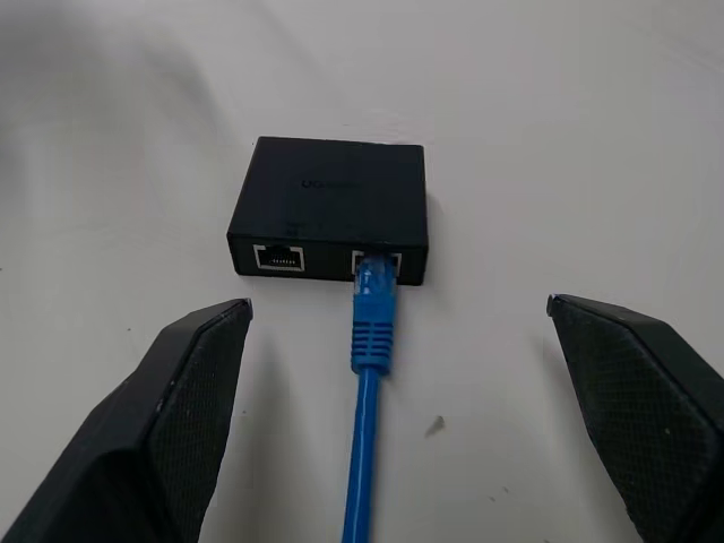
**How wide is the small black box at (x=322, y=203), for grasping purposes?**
about 5.4 centimetres

